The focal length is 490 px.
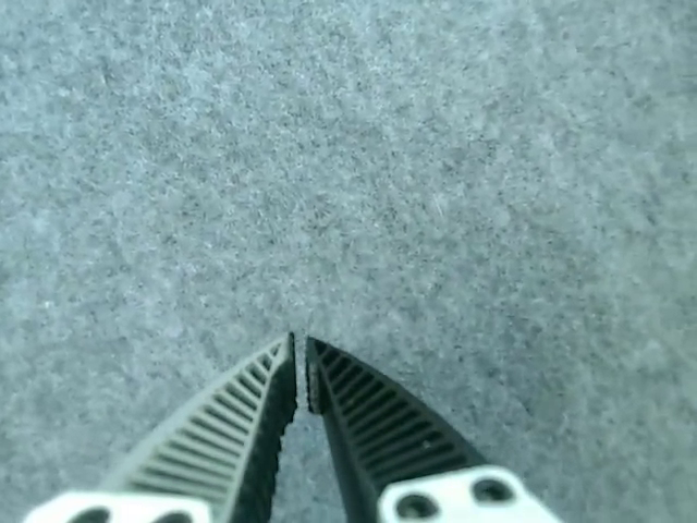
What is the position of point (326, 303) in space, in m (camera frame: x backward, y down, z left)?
(-0.138, 0.013, 0.003)

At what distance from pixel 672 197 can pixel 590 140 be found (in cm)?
3.0

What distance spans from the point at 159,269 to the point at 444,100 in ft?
0.30

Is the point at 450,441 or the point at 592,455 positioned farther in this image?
the point at 592,455

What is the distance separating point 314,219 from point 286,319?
0.03 m

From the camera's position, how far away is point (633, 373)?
14.6cm

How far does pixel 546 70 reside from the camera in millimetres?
141

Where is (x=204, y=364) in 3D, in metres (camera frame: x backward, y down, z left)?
(-0.138, 0.030, 0.037)

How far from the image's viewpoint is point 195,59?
13.5 centimetres

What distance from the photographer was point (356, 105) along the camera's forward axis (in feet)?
0.45

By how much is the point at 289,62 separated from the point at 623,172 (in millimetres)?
100

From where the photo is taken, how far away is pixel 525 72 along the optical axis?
0.14m

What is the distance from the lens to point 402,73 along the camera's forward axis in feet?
0.46

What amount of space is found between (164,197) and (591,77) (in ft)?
0.41

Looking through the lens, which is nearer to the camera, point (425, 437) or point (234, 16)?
point (425, 437)

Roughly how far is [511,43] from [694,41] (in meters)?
0.06

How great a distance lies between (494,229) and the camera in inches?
5.56

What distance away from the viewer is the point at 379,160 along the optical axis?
0.455 feet

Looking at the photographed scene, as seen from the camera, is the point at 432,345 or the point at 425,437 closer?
the point at 425,437

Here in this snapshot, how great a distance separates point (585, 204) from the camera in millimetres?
143

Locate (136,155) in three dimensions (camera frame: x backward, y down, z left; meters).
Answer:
(-0.136, -0.028, 0.055)
